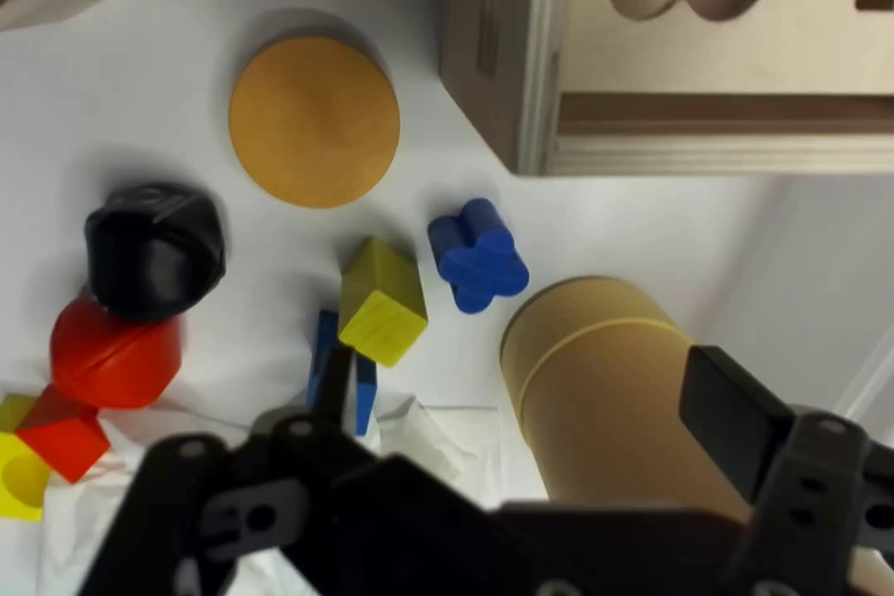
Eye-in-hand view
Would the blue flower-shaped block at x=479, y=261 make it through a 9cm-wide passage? Yes.
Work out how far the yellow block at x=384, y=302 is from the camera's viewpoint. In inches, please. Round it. 10in.
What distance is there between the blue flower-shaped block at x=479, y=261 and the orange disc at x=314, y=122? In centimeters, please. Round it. 9cm.
